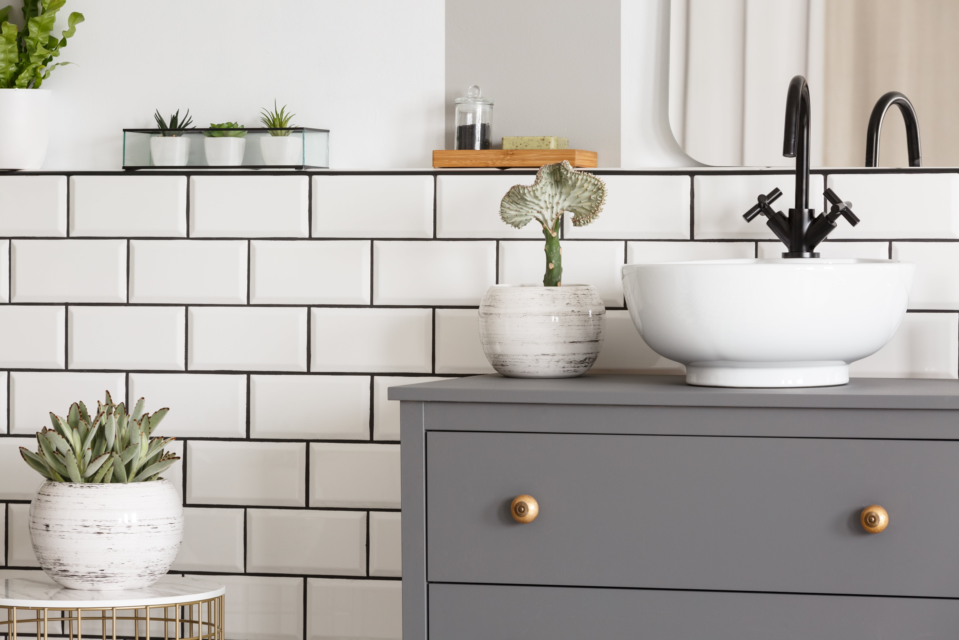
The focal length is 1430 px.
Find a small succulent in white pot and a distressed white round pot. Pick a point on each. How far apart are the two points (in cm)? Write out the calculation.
Small succulent in white pot: at (551, 306), depth ≈ 210.9 cm
Distressed white round pot: at (106, 533), depth ≈ 205.4 cm
Offset in the image plane ≈ 71.7 cm
Depth offset = 210.9 − 205.4 = 5.5 cm
Distance = √(offset in the image plane² + depth offset²) = √(71.7² + 5.5²) = 71.9 cm
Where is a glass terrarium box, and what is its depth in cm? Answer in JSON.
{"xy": [226, 148], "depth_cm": 232.6}
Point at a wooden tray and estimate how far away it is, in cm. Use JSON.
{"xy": [513, 158], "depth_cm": 227.5}
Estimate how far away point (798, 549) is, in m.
1.840
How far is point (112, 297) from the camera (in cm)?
237.9
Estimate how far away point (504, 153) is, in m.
2.278
